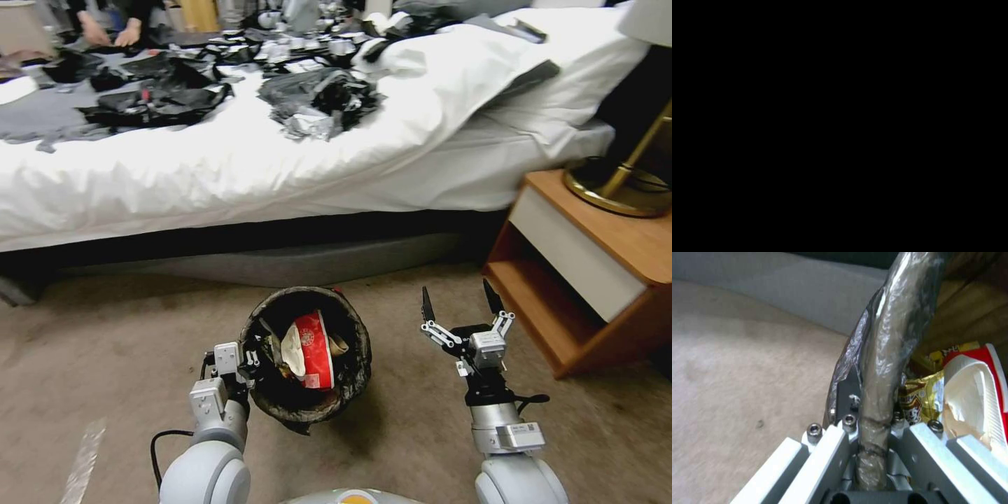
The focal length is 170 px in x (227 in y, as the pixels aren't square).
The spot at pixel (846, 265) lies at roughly 43.8 cm from the camera.
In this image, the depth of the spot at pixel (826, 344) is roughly 55.8 cm.
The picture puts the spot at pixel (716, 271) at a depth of 52.1 cm.
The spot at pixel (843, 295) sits 47.2 cm from the camera.
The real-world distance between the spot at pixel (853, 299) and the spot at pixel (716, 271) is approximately 43.2 cm.
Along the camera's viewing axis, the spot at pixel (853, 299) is 47.3 cm out.
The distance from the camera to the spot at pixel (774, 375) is 49.8 cm.
